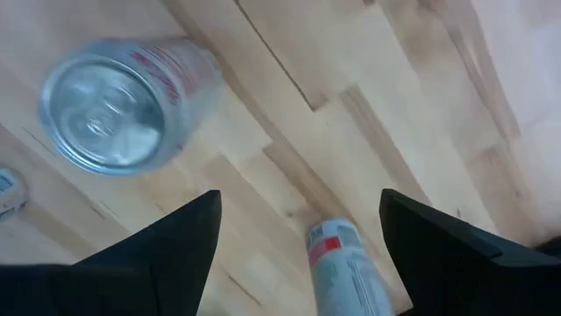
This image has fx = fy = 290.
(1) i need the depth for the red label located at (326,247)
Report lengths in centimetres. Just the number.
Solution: 25.7
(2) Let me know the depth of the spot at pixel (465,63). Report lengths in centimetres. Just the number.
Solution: 23.8
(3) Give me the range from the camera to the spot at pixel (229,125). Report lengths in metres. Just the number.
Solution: 0.253
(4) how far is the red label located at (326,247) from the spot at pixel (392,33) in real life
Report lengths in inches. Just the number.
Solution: 7.5
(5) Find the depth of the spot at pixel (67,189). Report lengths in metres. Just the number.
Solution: 0.271
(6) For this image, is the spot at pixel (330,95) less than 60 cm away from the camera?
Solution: Yes.
